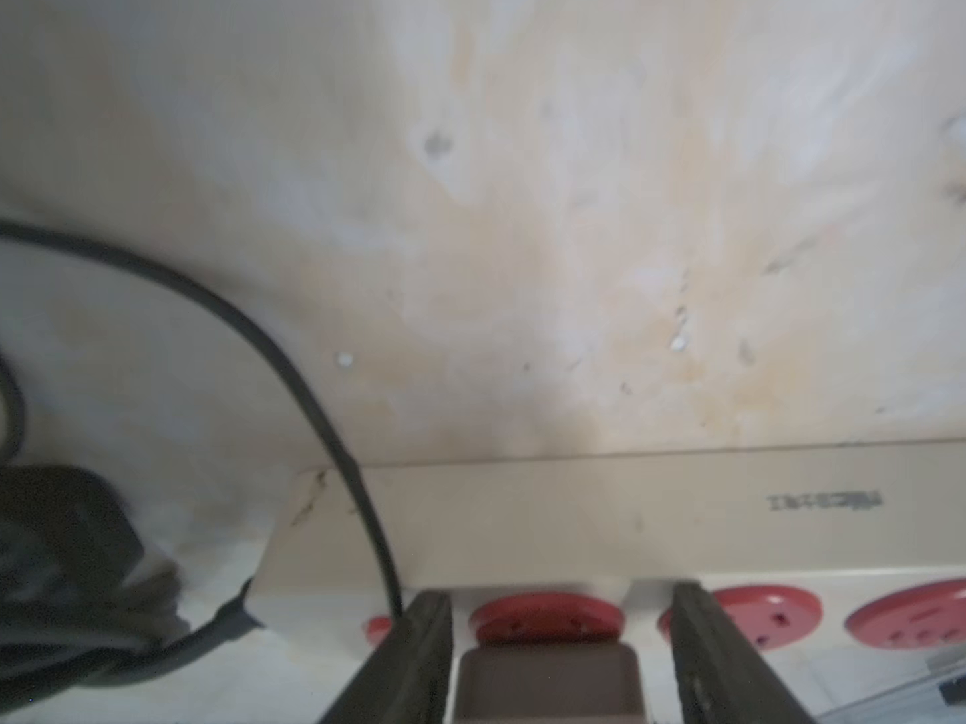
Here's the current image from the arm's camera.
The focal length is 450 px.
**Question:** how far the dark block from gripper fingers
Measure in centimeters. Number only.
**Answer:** 1.5

